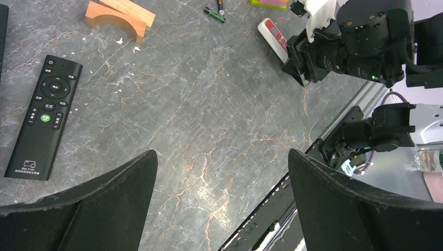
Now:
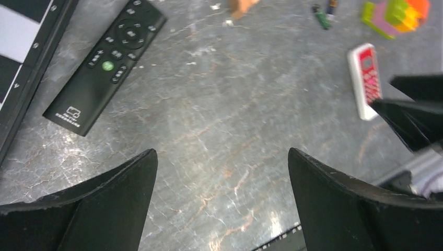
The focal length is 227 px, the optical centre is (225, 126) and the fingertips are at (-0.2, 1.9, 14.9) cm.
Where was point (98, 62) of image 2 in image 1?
[36, 118]
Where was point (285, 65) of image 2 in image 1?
[200, 62]
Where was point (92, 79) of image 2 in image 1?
[35, 132]
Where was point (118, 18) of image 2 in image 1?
[39, 79]
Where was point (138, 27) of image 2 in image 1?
[58, 80]
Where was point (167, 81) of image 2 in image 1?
[103, 112]
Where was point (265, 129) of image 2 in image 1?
[206, 119]
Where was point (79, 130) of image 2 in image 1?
[41, 177]
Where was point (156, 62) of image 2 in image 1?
[88, 101]
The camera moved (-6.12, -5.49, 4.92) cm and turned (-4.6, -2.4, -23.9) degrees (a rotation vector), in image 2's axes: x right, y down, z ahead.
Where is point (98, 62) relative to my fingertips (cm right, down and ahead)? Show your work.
In image 1: (36, 118)
Lens distortion: small
With the camera's turn undone = (36, 118) rotated by (4.6, 2.4, 23.9) degrees = (71, 27)
Parallax in y = 27 - 62 = -35 px
Pixels from centre = 27 - 126 = -99 px
Depth = (focal length × move down - pixels from centre × move ahead) / parallax = (227 × (-5.49) - (-99) × 4.92) / (-35) = (-1246.23 - (-487.08)) / (-35) = -759.15 / (-35) = 21.7 cm
Right of the camera = (x - centre x) × depth / focal length = (98 - 225) × 21.7 / 227 = -12.1 cm
Down from the camera = (y - centre y) × depth / focal length = (62 - 126) × 21.7 / 227 = -6.1 cm
From the fingertips = (right, down, depth) - fingertips = (-12.1, -6.1, 21.7) - (-0.2, 1.9, 14.9) = (-11.9, -8.0, 6.8) cm
Between the fingers? no
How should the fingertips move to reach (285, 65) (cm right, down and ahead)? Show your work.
In image 1: (200, 62)
Lens distortion: small
With the camera's turn undone = (200, 62) rotated by (4.6, 2.4, 23.9) degrees = (241, 40)
Parallax in x = 241 - 285 = -44 px
Pixels from centre = 241 - 225 = 16 px
Depth = (focal length × move right - pixels from centre × move ahead) / parallax = (227 × (-6.12) - 16 × 4.92) / (-44) = (-1389.24 - 78.72) / (-44) = -1467.96 / (-44) = 33.4 cm
Right of the camera = (x - centre x) × depth / focal length = (285 - 225) × 33.4 / 227 = 8.8 cm
Down from the camera = (y - centre y) × depth / focal length = (65 - 126) × 33.4 / 227 = -9.0 cm
From the fingertips = (right, down, depth) - fingertips = (8.8, -9.0, 33.4) - (-0.2, 1.9, 14.9) = (9.0, -10.9, 18.5) cm
Between the fingers? no
